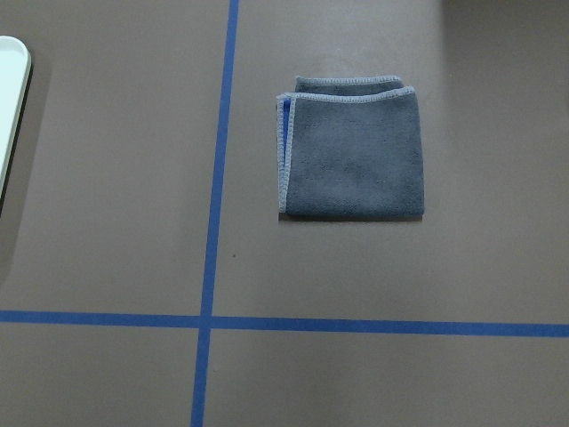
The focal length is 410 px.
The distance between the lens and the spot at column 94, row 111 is 41.1 cm.
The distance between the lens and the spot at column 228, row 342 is 34.0 cm.
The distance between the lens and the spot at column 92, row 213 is 38.1 cm.
